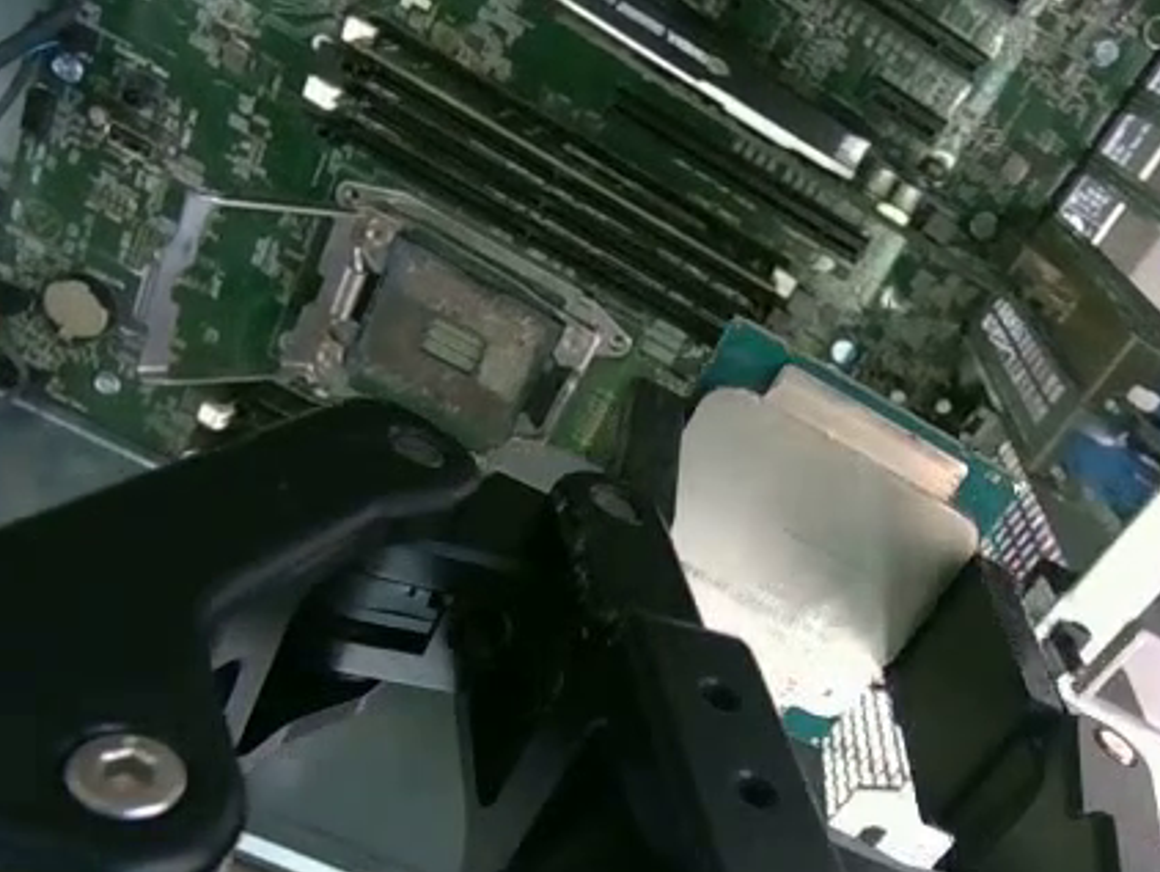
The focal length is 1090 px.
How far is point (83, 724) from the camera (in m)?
0.06
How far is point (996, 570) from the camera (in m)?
0.15
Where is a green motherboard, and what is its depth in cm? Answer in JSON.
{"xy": [468, 171], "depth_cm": 33.7}
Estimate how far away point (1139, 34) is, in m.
0.32
